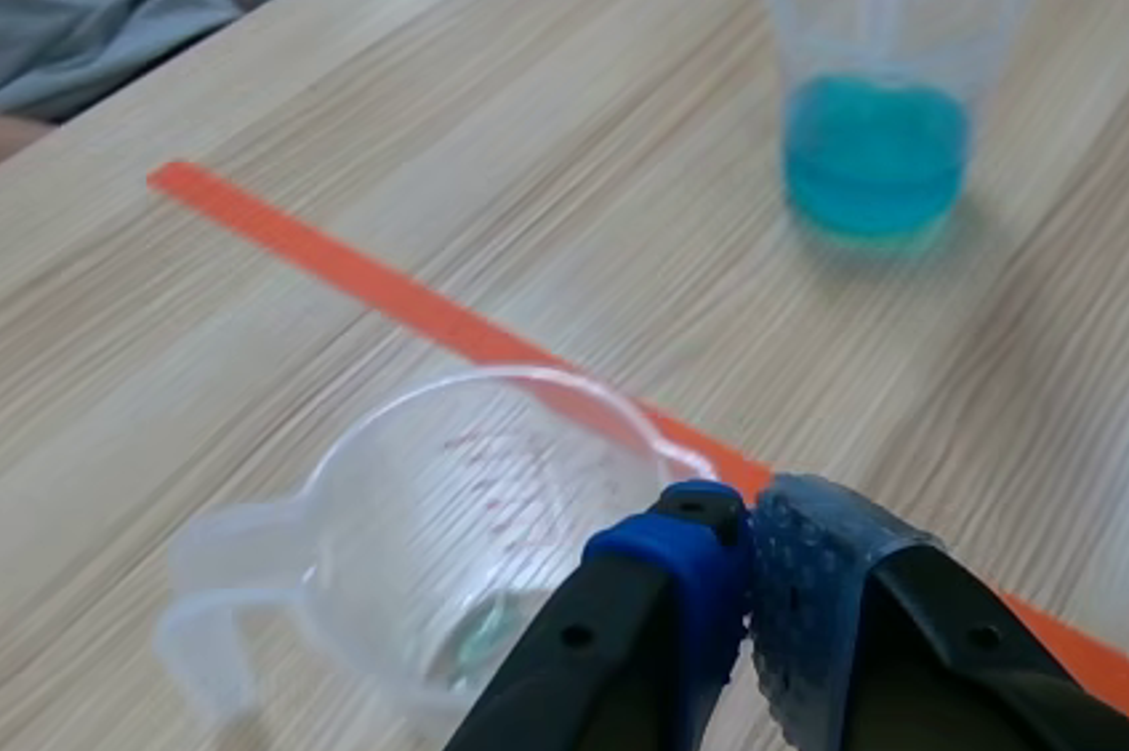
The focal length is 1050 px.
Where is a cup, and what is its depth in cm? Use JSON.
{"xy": [898, 35], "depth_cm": 43.8}
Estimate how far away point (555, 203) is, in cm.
44.7
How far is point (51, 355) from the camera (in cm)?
39.4
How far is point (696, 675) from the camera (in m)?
0.098
